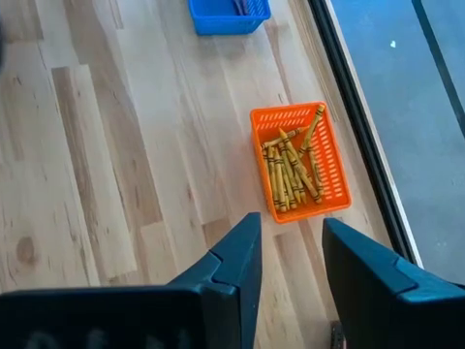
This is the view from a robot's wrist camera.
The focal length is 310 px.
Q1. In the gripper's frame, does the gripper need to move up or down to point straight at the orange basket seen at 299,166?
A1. down

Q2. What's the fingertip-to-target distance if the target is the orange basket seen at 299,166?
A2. 35.5 centimetres

